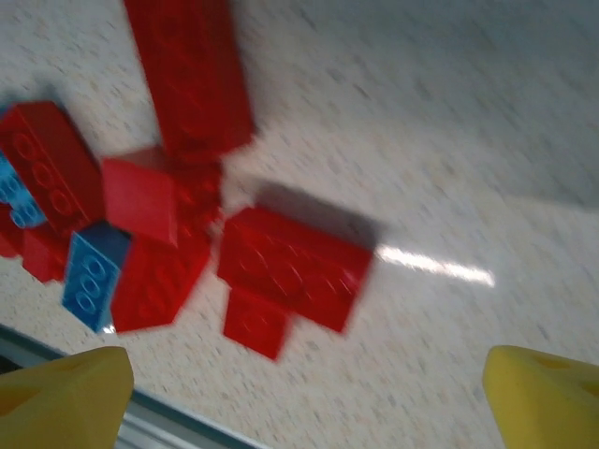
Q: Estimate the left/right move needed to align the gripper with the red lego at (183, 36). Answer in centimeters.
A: left 4.4
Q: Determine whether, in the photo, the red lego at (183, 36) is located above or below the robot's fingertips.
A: above
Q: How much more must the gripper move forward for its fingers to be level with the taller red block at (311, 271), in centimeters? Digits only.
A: 5.6
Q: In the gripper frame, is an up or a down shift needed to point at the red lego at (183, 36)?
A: up
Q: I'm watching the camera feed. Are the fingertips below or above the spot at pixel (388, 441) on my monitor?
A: above
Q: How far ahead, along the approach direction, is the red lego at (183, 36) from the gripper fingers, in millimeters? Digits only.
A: 78
